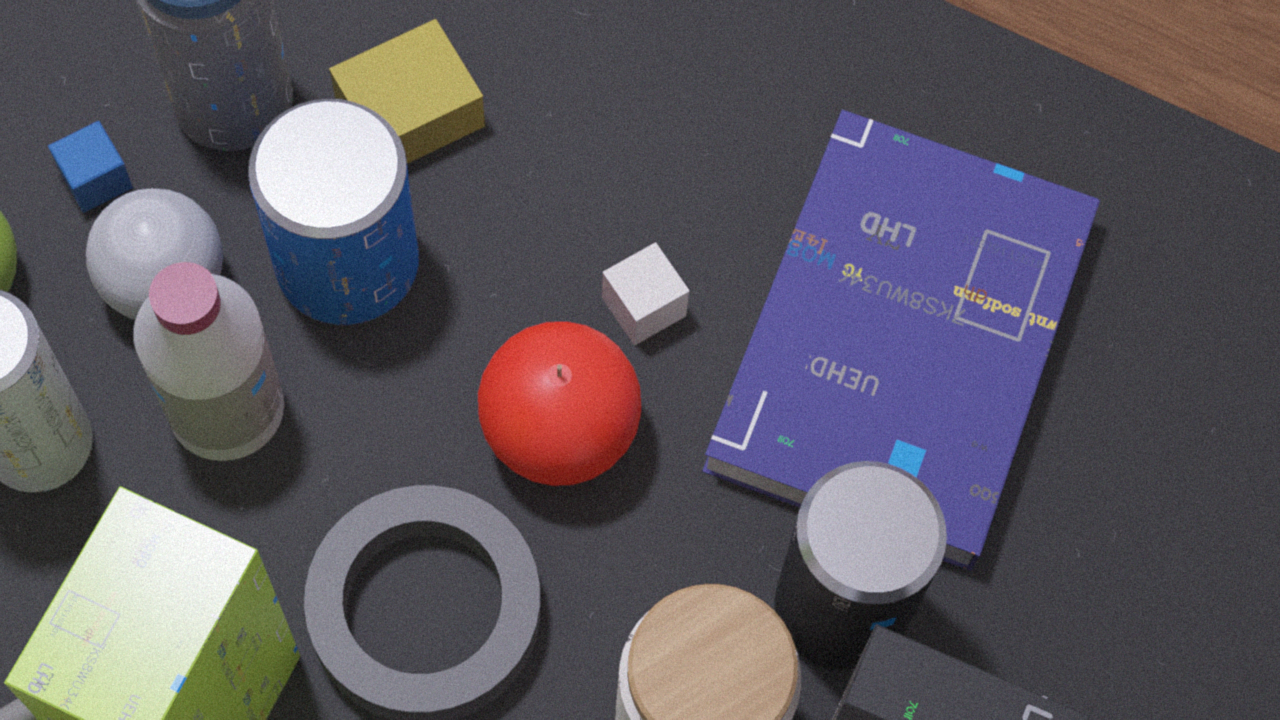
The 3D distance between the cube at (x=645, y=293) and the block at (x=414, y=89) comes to 16.5 cm.
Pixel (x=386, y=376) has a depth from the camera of 114.0 cm.
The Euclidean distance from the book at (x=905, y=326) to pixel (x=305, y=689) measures 34.5 cm.
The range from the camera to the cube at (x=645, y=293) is 112.8 cm.
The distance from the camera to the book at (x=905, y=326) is 113.2 cm.
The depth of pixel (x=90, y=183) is 114.8 cm.
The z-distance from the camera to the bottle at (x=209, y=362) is 102.4 cm.
